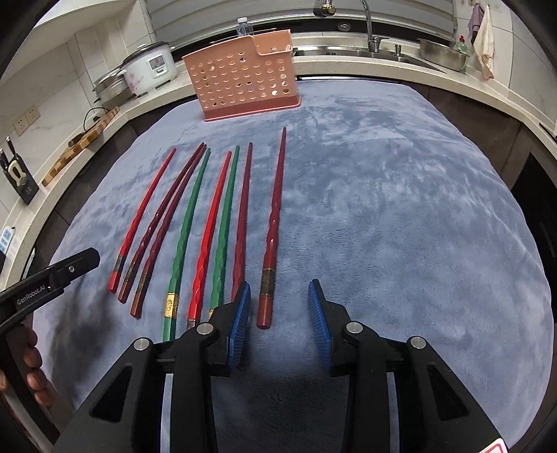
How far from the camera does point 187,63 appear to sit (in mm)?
259

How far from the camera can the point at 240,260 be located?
5.99 inches

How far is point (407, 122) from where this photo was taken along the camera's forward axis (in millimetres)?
238

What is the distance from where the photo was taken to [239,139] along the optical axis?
10.57 inches

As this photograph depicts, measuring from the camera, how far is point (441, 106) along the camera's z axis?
0.435 m

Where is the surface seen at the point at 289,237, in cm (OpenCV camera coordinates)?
(0.7, 0.2, 16.1)

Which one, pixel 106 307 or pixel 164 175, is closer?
pixel 106 307

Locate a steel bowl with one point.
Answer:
(442,52)

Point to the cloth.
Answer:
(400,208)

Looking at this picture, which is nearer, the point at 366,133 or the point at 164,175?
the point at 366,133

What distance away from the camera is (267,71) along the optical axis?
271 millimetres

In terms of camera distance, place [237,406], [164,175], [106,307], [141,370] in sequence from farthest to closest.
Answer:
1. [164,175]
2. [106,307]
3. [237,406]
4. [141,370]

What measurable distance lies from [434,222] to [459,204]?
0.140 ft

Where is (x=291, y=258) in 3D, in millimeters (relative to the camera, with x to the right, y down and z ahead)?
(8, 17, 151)

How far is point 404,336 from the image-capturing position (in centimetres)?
10.3

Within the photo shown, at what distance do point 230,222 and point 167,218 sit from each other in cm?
7.3

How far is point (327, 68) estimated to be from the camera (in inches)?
16.84

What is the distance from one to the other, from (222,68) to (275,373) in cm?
39.6

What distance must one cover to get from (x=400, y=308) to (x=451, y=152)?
0.214 metres
